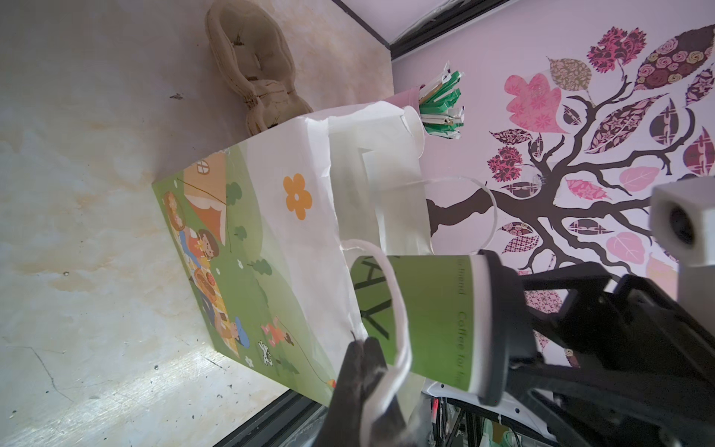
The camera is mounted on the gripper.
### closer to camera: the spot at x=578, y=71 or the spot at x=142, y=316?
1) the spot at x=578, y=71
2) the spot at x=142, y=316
2) the spot at x=142, y=316

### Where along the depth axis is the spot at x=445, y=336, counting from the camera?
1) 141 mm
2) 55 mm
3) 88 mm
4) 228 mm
1) 141 mm

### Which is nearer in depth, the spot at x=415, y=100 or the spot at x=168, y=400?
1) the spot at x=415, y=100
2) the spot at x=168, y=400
2) the spot at x=168, y=400

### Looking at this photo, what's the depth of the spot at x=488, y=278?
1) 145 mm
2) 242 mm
1) 145 mm

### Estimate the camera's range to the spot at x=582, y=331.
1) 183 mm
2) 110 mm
1) 183 mm

